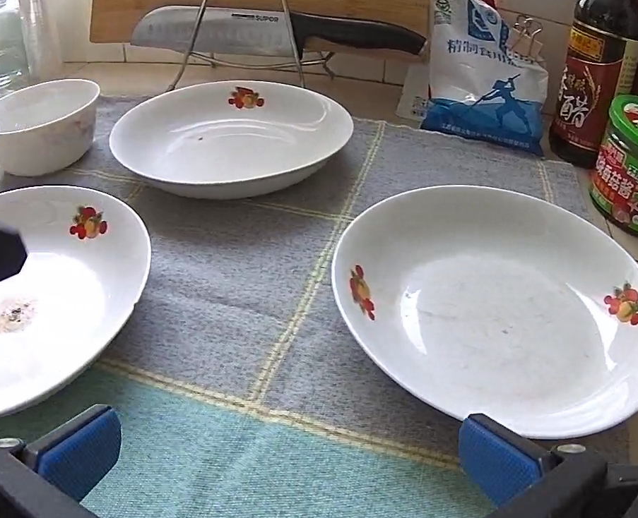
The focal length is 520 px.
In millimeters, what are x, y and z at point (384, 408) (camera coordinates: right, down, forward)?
(30, 67, 228)

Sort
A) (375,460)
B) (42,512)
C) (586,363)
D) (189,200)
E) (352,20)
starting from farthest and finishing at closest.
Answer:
(352,20)
(189,200)
(586,363)
(375,460)
(42,512)

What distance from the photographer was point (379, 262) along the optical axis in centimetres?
28.7

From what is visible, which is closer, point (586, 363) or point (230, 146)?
point (586, 363)

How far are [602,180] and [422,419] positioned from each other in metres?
0.264

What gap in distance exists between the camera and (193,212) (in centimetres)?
34.3

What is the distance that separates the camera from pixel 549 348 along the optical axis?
0.830ft

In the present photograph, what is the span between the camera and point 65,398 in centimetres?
22.1

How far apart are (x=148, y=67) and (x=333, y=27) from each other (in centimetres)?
26.2

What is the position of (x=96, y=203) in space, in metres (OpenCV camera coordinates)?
(-0.133, -0.035, 0.296)

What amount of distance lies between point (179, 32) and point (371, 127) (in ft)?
0.721

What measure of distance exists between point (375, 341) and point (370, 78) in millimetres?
406

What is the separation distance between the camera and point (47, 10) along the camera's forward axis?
533 millimetres

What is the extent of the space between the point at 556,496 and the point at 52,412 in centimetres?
21.9

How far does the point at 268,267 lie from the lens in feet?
0.991

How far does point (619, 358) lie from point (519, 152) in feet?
0.820

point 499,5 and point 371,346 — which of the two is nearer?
point 371,346

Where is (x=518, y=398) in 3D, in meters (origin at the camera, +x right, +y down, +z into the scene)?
(0.092, 0.062, 0.223)

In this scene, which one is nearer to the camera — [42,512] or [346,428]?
[42,512]

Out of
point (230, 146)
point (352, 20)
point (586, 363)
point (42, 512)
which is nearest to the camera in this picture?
point (42, 512)

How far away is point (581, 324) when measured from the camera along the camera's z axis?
265mm

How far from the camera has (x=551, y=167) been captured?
419 mm

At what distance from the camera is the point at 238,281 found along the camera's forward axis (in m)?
0.291
